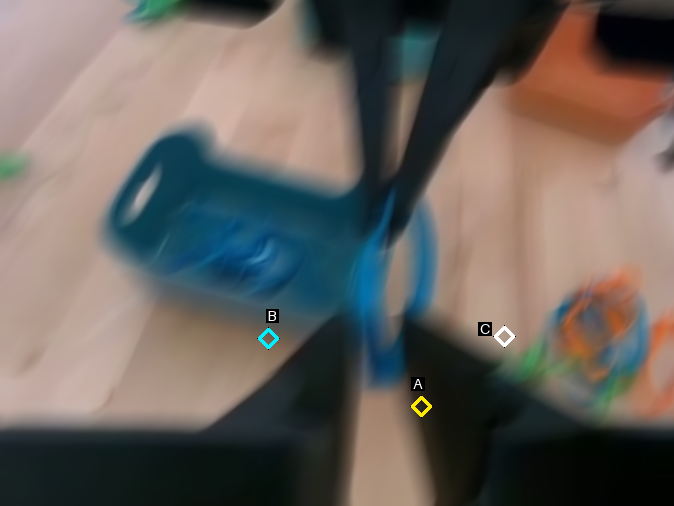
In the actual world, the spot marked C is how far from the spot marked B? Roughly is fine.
I'd say 6 inches.
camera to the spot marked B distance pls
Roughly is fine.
Maybe 11 inches.
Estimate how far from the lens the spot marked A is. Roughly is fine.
3 inches or so.
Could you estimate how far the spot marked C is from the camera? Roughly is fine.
It's roughly 12 inches from the lens.
